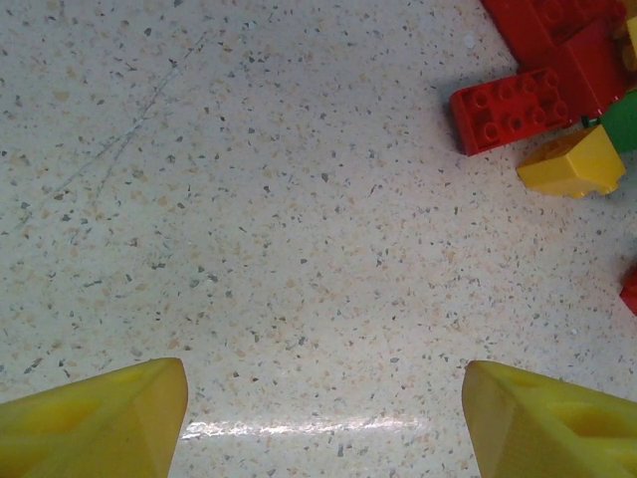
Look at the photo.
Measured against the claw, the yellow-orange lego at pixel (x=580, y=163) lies right.
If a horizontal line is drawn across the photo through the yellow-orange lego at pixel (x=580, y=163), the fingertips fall below it.
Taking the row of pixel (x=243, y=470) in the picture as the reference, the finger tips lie above it.
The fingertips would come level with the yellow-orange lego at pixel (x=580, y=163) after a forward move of 119 mm.
